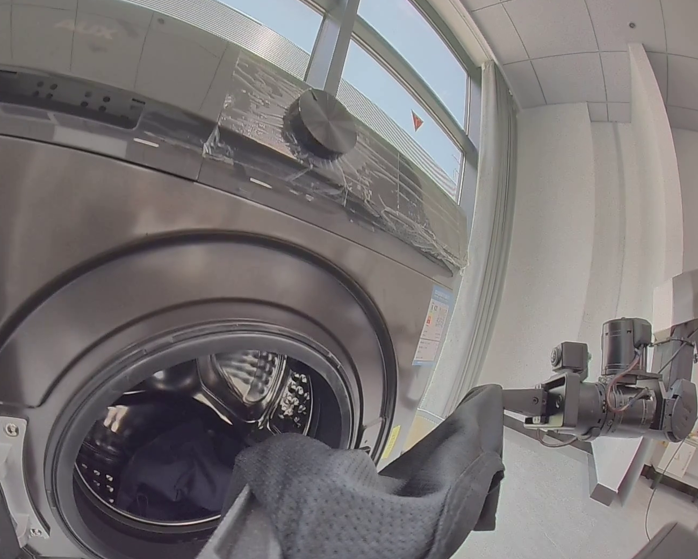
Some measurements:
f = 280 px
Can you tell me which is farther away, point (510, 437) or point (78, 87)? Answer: Point (510, 437).
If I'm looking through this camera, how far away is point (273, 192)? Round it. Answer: Approximately 20 centimetres.
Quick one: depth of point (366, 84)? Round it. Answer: Approximately 128 centimetres.
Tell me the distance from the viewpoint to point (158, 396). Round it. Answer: Approximately 39 centimetres.
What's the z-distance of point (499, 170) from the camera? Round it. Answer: Approximately 204 centimetres.
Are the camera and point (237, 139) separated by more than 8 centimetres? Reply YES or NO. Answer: YES.
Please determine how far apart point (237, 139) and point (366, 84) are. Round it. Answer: Approximately 142 centimetres.
